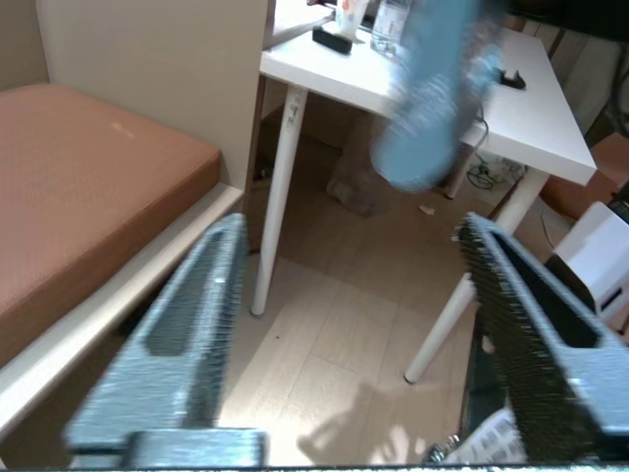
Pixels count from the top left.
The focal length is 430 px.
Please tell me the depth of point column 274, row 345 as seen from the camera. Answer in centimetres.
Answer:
Point column 274, row 345 sits about 113.7 centimetres away.
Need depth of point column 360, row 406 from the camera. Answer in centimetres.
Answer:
Roughly 107.1 centimetres.
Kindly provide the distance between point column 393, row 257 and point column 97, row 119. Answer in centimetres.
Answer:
About 103.1 centimetres, straight-line.
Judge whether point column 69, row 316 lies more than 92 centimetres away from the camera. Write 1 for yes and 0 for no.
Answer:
0
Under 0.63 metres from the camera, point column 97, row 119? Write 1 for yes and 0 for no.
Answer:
0
